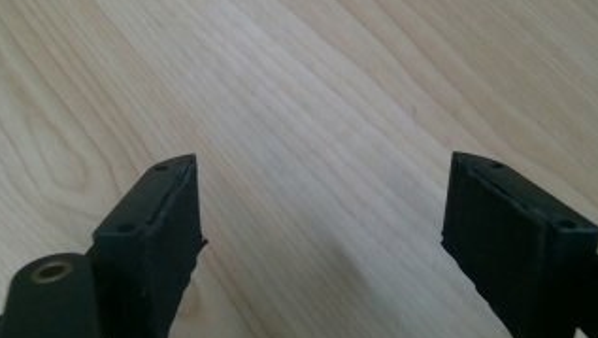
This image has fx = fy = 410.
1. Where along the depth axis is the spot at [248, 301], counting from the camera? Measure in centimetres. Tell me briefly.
12.2cm or so.
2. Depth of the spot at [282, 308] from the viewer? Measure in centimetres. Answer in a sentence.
The camera is 12.3cm from the spot at [282, 308].
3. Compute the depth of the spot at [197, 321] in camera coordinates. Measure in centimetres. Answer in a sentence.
It's about 11.7cm away.
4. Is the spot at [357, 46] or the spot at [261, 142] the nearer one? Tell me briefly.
The spot at [261, 142].
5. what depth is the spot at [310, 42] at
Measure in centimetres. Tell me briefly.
Estimated at 15.6cm.
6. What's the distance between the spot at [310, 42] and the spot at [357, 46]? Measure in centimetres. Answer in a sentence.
I'd say 1.9cm.
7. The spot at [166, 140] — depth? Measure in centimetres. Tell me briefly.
Roughly 13.2cm from the viewpoint.
